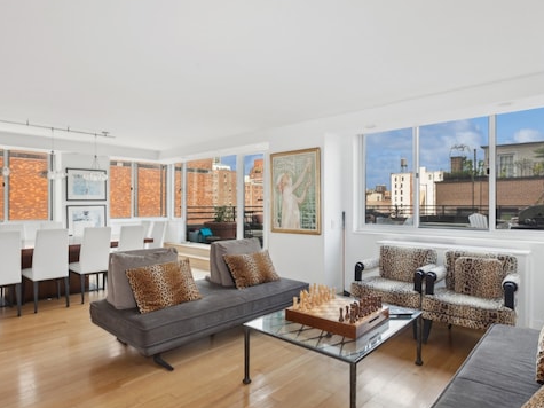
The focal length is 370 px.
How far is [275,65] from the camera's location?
3104mm

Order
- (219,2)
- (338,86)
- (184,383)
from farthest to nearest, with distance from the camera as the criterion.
(338,86) → (184,383) → (219,2)

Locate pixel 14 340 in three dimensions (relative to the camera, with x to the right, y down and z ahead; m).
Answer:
(-2.47, 1.31, 3.39)

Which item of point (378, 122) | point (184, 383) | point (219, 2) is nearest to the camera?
point (219, 2)

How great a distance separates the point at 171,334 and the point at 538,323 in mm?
3579

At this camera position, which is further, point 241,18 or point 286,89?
point 286,89

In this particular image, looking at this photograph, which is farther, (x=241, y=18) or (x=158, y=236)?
(x=158, y=236)

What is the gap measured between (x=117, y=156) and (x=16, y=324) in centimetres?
425

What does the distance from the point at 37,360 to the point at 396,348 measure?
123 inches

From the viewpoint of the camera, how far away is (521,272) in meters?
3.76

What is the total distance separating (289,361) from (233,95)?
2697 mm

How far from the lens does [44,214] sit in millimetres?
6604

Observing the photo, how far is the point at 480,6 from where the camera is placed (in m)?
2.19

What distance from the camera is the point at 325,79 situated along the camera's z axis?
11.4 feet

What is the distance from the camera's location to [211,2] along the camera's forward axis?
6.84 feet

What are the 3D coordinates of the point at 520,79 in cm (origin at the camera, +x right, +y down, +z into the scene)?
(230, -116, 349)

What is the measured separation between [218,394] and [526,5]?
3112 mm

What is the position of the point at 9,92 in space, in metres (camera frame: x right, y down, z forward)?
(-2.74, -1.17, 3.66)

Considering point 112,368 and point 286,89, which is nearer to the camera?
point 112,368

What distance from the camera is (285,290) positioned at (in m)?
3.83

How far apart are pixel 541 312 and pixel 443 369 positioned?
5.11ft

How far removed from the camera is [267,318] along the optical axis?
2.94 meters

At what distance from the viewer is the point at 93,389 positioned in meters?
2.57
